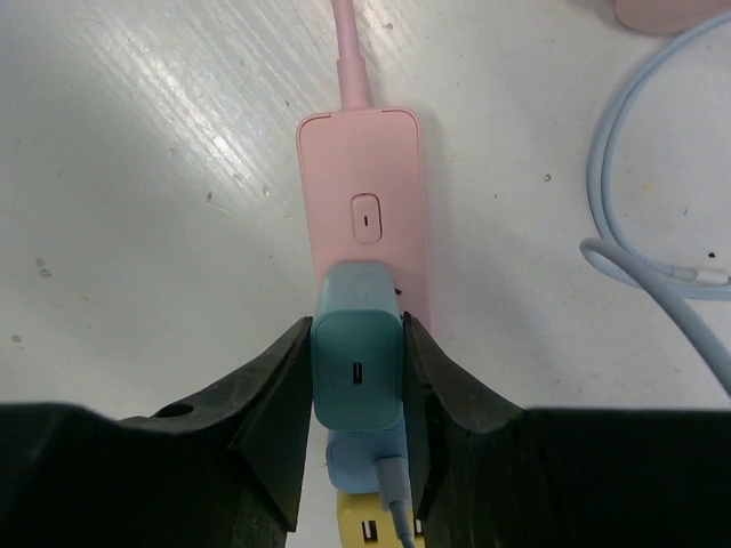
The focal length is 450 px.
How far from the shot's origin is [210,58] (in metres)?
0.17

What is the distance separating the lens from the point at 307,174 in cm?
16.0

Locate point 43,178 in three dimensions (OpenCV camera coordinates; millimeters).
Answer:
(-137, -39, 184)

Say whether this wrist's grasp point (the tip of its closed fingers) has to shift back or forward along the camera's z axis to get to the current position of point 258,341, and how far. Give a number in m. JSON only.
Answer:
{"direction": "forward", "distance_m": 0.062}

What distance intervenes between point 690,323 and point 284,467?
0.671 ft

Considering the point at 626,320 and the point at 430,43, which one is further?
the point at 626,320

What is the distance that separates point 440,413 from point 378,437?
3.24 inches

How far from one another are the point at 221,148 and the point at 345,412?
0.381ft

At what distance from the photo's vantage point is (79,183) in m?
0.18

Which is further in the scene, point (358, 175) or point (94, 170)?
point (94, 170)

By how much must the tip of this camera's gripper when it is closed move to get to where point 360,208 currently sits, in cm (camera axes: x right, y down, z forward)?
(0.0, -4.1, 1.4)

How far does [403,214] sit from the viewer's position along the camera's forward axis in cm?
16.5

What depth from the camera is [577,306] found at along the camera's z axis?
20.8 cm

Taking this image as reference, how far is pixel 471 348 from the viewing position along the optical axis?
0.705ft

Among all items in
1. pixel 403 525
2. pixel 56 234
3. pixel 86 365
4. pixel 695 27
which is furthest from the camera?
pixel 86 365

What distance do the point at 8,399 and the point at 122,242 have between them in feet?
0.35

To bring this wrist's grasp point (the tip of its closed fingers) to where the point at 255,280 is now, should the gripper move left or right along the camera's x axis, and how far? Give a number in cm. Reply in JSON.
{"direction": "left", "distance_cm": 4.8}

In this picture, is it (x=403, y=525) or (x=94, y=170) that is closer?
(x=403, y=525)

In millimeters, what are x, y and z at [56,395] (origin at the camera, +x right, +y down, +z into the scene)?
(-157, 61, 219)

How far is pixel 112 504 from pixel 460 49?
6.98 inches

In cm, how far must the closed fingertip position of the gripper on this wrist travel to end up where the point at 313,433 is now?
10.5

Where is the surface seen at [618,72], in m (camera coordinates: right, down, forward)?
(0.096, -0.078, 0.174)

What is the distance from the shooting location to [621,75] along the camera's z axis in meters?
0.17

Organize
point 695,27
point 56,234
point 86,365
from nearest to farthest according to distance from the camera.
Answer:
1. point 695,27
2. point 56,234
3. point 86,365

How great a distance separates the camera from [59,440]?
3.5cm

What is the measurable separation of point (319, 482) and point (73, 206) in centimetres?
17.9

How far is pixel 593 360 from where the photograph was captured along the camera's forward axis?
21.8 centimetres
